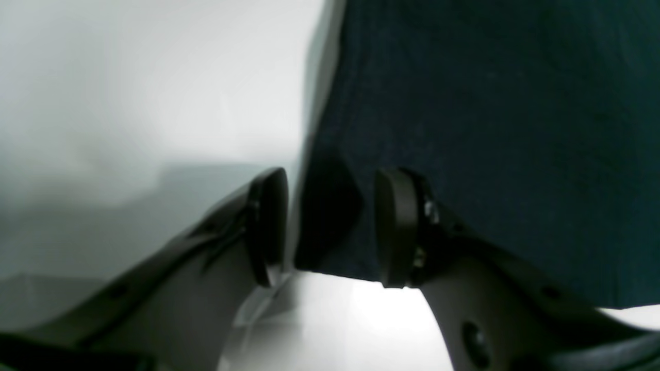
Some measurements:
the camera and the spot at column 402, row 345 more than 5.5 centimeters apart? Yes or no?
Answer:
yes
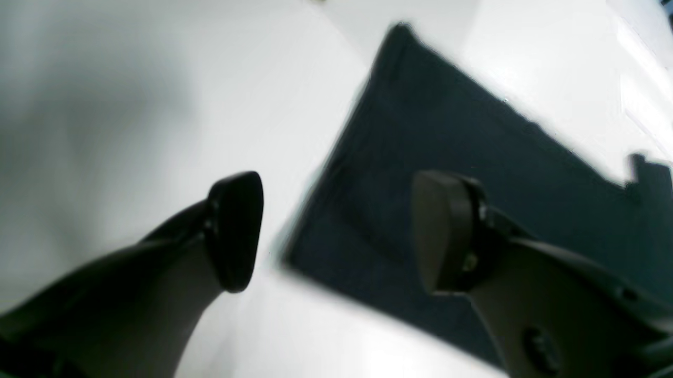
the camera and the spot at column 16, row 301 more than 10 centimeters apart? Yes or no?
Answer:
yes
